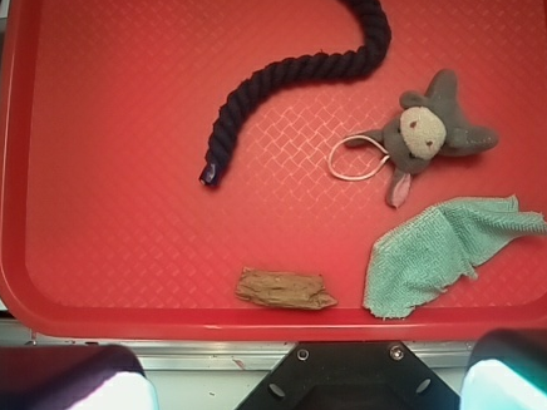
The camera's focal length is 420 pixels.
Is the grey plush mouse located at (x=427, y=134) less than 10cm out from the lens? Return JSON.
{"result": false}
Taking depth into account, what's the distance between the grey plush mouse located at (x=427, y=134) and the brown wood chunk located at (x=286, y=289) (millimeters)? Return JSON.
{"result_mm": 130}
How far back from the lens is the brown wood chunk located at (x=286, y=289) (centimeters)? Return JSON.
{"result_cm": 26.8}
